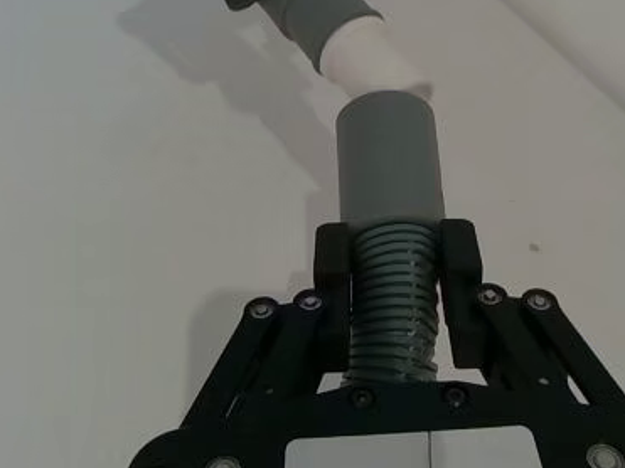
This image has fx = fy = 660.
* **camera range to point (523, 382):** 13 cm
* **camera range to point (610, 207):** 32 cm
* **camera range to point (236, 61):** 32 cm
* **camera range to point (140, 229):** 26 cm
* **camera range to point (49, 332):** 23 cm
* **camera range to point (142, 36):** 32 cm
